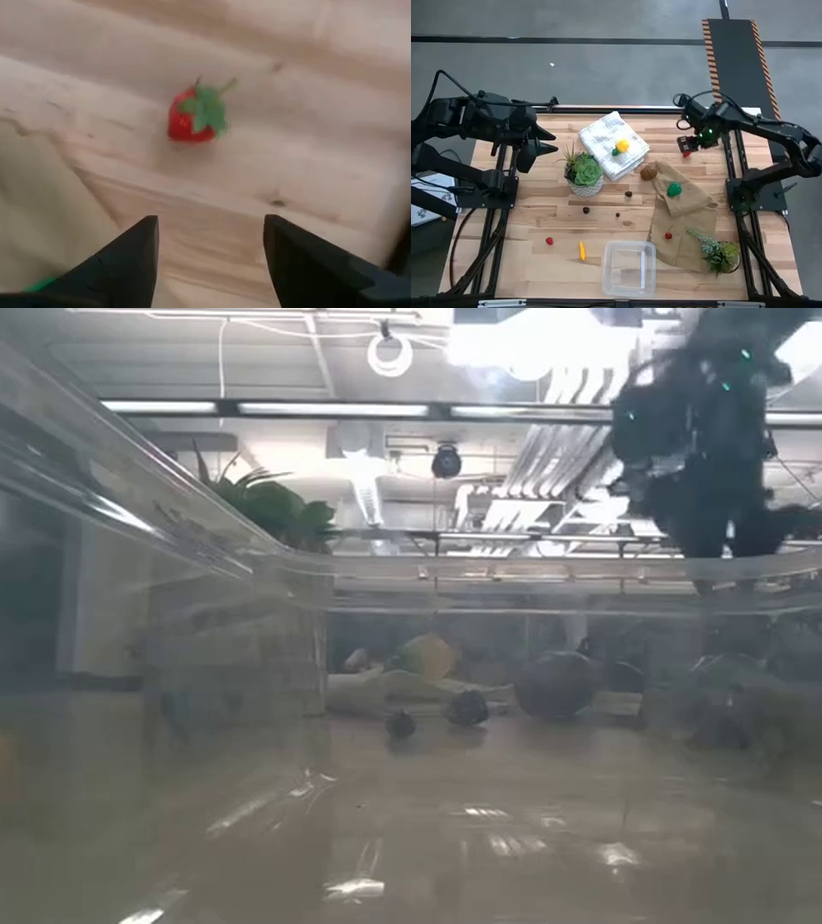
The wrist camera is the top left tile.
How far is it, along the gripper's heading, from the fingertips to the strawberry at (195, 114) (metres)? Round it.
Answer: 0.08 m
In image space from the wrist cam, does the gripper go up or down toward the strawberry at (195, 114)?
Answer: up
